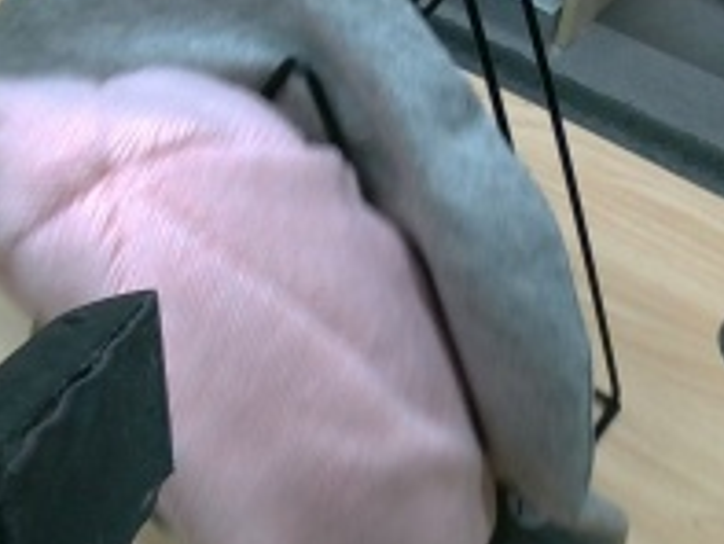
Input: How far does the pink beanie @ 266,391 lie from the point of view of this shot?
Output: About 14.2 cm
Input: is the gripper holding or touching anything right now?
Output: A dark gripper finger overlaps the pink fabric in view, but I can't tell if it's touching or gripping it.
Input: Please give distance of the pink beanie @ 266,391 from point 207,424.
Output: About 1.2 cm
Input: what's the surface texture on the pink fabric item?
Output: fine ribbed knit
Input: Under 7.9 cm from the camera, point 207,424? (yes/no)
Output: No
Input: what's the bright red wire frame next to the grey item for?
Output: the wire is black, not red
